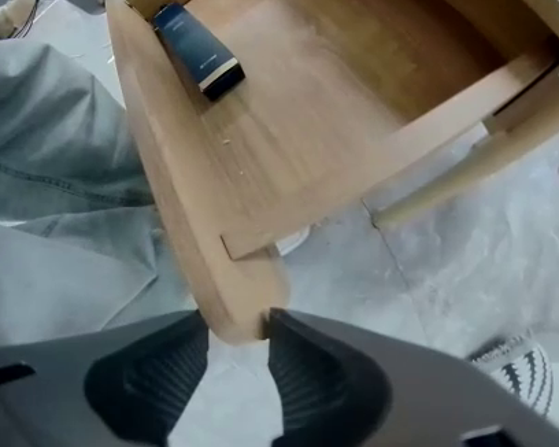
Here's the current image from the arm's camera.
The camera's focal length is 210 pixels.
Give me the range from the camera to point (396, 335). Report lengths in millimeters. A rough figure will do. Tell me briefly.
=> 447 millimetres from the camera.
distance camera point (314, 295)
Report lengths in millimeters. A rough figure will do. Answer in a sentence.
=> It's 454 millimetres away.
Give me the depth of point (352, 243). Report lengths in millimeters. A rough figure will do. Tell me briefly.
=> 464 millimetres.
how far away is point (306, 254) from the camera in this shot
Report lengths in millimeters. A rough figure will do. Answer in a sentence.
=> Its depth is about 463 millimetres.
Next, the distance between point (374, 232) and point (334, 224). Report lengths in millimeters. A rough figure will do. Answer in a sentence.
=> My estimate is 93 millimetres.
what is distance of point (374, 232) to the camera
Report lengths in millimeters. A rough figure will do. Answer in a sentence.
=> The depth is 465 millimetres.
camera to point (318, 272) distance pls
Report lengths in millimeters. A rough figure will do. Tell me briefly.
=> About 459 millimetres.
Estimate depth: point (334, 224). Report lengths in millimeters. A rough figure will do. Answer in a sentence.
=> I'd estimate 468 millimetres.
